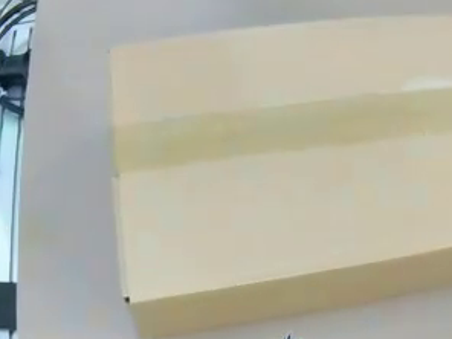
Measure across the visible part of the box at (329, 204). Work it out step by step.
Real size: about 26.5 cm
Edges: (300, 24), (346, 306)
Size in pixels = sqrt((346 - 300)^2 + (306 - 24)^2) = 286 px
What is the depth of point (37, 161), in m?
0.551
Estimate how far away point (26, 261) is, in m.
0.499
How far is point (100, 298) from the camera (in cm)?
48.7
